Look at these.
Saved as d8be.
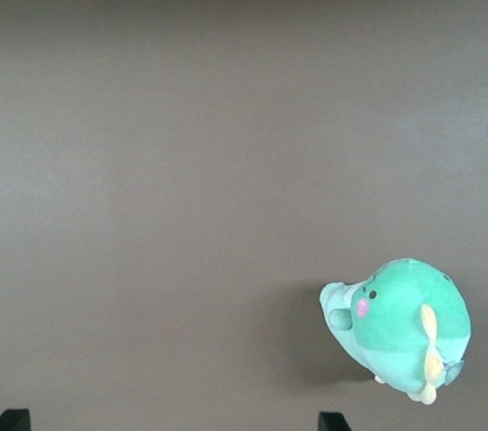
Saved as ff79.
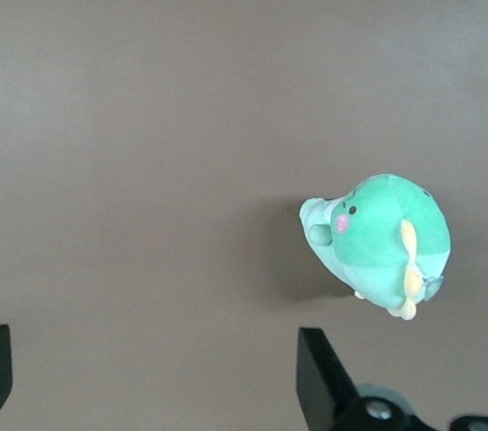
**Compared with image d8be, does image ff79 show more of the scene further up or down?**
down

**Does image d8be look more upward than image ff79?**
yes

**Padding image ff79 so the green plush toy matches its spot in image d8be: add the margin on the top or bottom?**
top

